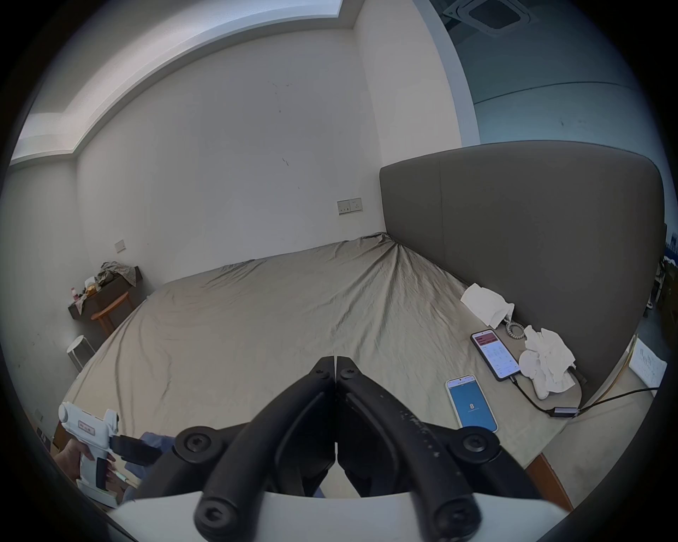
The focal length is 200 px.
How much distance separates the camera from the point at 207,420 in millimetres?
320

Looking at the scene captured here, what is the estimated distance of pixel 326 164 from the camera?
1266 mm

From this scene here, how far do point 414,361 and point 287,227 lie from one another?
123.2cm

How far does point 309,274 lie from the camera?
3.349 ft

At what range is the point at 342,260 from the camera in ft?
3.723

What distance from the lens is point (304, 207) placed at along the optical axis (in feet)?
4.456

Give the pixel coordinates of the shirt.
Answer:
[161, 438]

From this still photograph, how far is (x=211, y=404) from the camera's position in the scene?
1.199ft

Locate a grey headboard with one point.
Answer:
(532, 238)

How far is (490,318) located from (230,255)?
1605mm

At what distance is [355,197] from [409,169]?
56.2cm

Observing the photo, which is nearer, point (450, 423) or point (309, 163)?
point (450, 423)

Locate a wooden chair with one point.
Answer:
(110, 315)

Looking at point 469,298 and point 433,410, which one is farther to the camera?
point 469,298

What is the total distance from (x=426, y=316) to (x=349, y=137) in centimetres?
127.4

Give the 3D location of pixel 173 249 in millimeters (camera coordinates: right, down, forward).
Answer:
(-1374, -181, 1283)

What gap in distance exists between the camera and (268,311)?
2.467ft

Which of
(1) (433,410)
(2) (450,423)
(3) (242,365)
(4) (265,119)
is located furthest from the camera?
(4) (265,119)

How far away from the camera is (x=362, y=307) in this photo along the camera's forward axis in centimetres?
68.5

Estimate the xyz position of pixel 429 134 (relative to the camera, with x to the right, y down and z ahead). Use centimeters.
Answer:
(40.6, -61.6, 70.6)
